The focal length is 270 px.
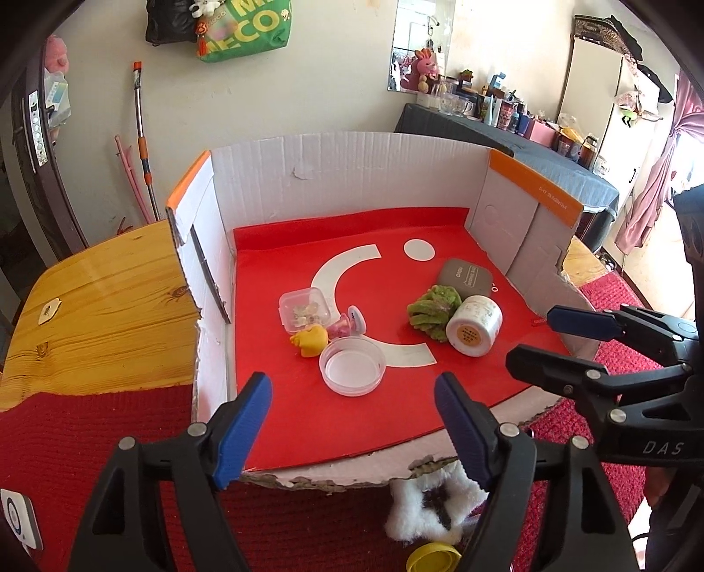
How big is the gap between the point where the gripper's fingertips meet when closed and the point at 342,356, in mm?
44

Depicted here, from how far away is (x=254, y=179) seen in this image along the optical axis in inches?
7.93

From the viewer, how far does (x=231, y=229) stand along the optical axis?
22.4cm

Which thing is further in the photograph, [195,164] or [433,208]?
[433,208]

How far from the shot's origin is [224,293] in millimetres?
190

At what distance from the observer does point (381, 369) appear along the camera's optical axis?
0.547 feet

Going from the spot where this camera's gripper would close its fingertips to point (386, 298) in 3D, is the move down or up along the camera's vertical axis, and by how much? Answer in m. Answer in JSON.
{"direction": "up", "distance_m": 0.040}

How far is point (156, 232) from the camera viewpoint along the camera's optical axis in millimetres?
284

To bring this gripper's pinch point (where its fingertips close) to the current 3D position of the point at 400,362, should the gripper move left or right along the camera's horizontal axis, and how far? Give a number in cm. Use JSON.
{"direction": "right", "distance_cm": 3.2}

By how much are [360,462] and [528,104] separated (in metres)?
1.818

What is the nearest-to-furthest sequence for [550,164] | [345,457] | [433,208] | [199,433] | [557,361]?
[199,433] → [557,361] → [345,457] → [433,208] → [550,164]

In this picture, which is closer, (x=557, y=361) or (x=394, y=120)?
(x=557, y=361)

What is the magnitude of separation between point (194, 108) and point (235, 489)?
1207 mm

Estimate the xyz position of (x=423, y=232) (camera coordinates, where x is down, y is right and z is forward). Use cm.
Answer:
(-7.9, 7.8, 28.2)

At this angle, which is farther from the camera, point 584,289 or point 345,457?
point 584,289

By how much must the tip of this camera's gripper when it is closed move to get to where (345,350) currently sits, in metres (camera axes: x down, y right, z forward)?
(-0.005, -0.005, 0.046)

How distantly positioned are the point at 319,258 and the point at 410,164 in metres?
0.128

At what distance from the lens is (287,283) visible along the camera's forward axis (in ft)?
0.735

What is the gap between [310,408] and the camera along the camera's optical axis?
0.152 meters

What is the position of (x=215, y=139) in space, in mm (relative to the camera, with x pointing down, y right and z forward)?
(-689, -570, 859)

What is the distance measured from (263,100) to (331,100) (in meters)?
0.286

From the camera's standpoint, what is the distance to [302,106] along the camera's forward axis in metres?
0.892

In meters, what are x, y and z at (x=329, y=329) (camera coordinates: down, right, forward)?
(0.016, -0.016, 0.177)

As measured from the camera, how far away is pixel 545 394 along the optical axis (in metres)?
0.129

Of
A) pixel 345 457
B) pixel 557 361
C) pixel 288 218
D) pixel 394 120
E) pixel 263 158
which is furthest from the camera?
pixel 394 120

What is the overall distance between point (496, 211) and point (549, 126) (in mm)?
1531

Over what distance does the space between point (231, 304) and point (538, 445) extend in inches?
8.55
